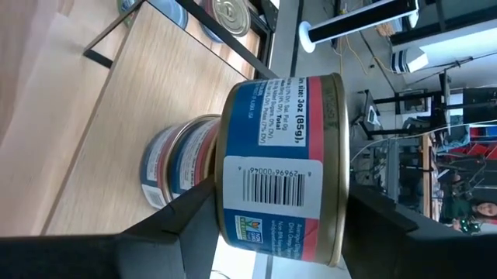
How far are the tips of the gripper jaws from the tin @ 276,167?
roughly 30 mm

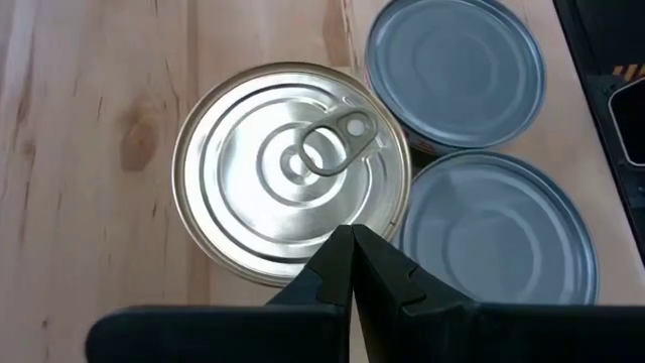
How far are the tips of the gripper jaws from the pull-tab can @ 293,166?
roughly 33 mm

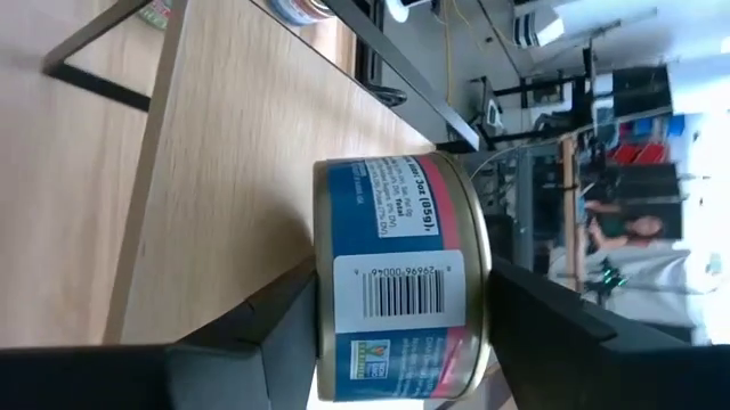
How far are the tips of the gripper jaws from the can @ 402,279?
roughly 20 mm

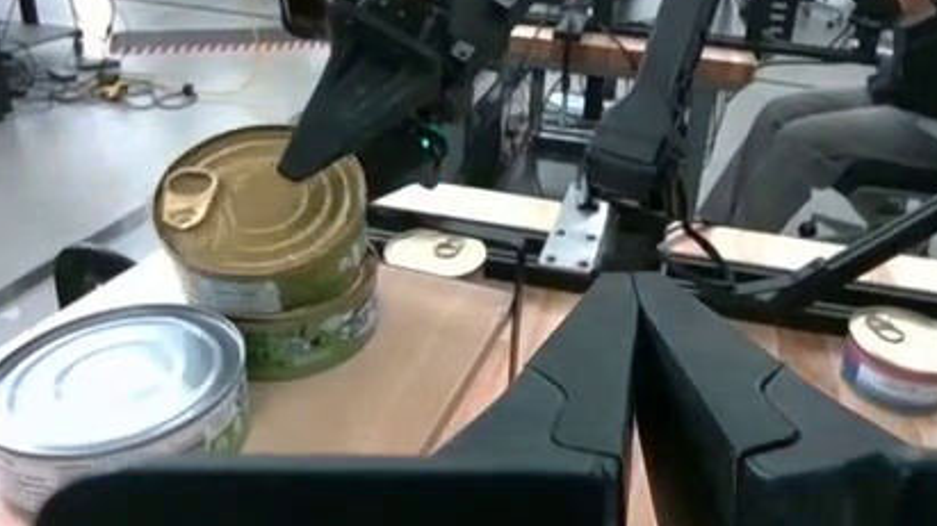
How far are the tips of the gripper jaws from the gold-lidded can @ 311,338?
roughly 240 mm

